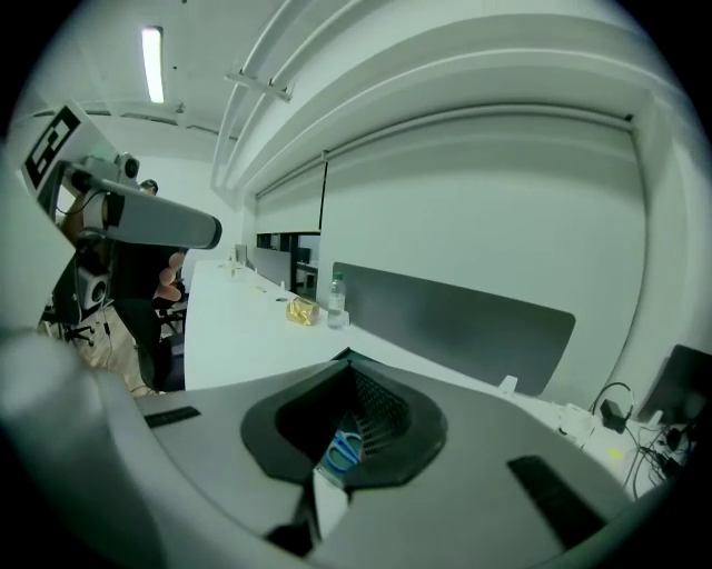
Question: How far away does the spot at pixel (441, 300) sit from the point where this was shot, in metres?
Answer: Its depth is about 0.438 m.

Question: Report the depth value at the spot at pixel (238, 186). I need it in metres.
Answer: The spot at pixel (238, 186) sits about 2.195 m away.

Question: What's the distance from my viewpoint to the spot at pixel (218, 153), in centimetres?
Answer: Roughly 126.4 cm.

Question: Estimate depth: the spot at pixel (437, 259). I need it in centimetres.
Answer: Close to 68.3 cm.

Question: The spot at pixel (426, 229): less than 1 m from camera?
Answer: Yes

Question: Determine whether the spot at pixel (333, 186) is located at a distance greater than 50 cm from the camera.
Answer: Yes

